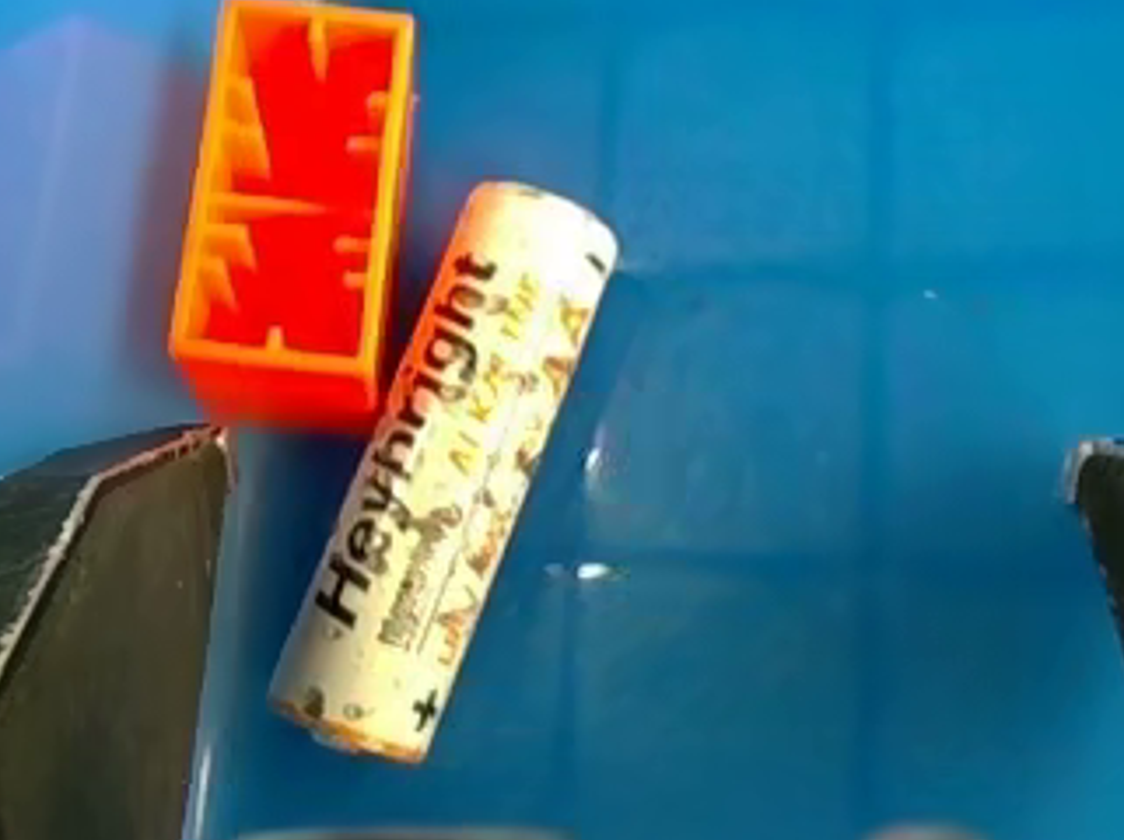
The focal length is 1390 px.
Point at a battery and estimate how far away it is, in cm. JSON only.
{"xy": [390, 607], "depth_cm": 10.9}
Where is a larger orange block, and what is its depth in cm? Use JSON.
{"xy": [306, 131], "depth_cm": 11.3}
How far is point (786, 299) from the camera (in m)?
0.121
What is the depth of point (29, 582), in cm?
7.1
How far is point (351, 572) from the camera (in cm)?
11.0
